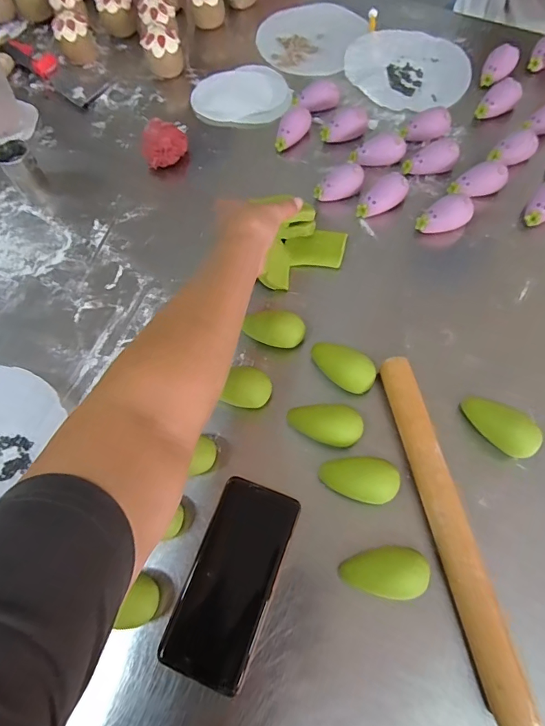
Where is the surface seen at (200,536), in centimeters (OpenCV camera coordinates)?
(-6.7, 16.2, 40.6)

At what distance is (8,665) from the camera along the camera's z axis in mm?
151

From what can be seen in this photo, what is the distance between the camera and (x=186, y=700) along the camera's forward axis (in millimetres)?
350

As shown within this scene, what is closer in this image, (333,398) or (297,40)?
(333,398)

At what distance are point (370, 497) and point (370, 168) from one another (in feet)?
1.45

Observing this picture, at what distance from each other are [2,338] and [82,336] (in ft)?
0.31

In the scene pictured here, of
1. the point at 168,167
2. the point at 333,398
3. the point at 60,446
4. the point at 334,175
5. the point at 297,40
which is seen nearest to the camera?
the point at 60,446

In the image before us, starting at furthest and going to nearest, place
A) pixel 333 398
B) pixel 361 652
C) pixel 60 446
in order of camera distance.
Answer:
pixel 333 398 > pixel 361 652 > pixel 60 446

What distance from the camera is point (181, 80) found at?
70.6 cm

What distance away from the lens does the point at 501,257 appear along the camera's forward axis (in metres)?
0.53

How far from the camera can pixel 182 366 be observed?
0.972 feet

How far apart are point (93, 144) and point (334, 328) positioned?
458mm

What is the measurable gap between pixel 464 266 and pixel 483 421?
0.19 meters

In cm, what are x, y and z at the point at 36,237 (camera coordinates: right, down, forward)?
(-31.0, -16.5, 56.3)

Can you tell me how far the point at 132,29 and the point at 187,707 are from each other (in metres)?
0.95

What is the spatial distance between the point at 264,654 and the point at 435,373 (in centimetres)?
31.4

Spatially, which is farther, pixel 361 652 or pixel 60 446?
pixel 361 652

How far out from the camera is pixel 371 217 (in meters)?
0.56

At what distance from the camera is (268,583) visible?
0.38 m

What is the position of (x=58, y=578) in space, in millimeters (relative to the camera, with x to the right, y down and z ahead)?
(-87, 87, 175)

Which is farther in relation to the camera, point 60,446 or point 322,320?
point 322,320

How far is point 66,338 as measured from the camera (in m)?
0.50

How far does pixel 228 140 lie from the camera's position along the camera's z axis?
61.8cm
